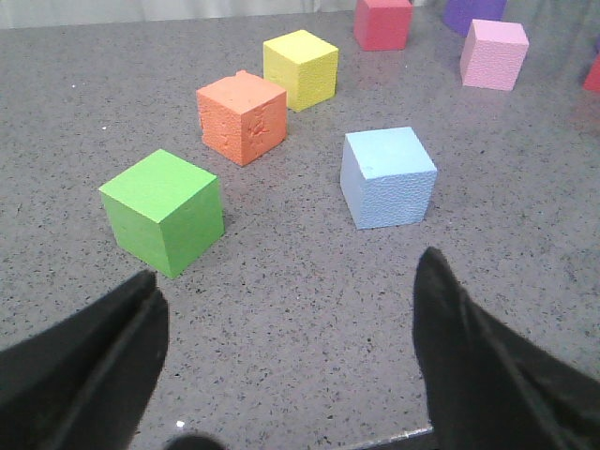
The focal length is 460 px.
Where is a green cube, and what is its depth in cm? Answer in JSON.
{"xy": [163, 208], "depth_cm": 31.6}
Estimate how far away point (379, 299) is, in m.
0.341
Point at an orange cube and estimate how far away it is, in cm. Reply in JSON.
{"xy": [242, 108], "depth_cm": 41.5}
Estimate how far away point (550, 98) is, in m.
0.560
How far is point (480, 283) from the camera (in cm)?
35.4
